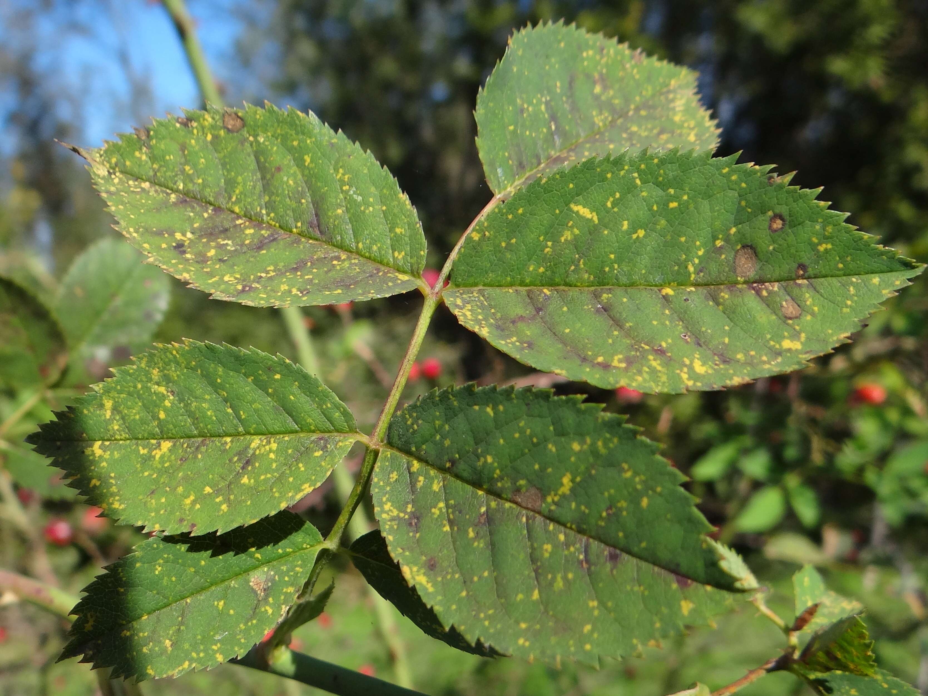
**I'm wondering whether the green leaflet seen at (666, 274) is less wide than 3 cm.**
Yes.

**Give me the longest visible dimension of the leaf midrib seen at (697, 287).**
Approx. 3.5 cm.

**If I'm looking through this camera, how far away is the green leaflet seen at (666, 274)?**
Approx. 5.9 cm.

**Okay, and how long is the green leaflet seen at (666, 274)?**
Approx. 3.5 cm.

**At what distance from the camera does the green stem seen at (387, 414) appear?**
Approx. 6.0 cm.

